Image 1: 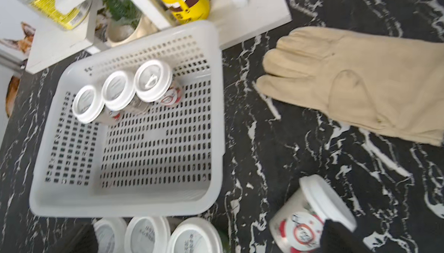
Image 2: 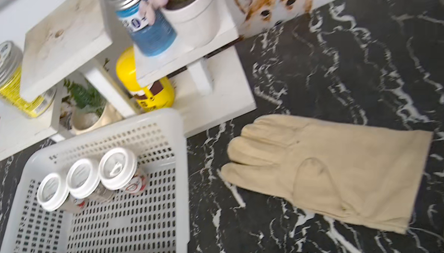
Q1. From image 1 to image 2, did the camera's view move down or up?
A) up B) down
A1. A)

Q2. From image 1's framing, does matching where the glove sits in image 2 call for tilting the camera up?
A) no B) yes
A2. B)

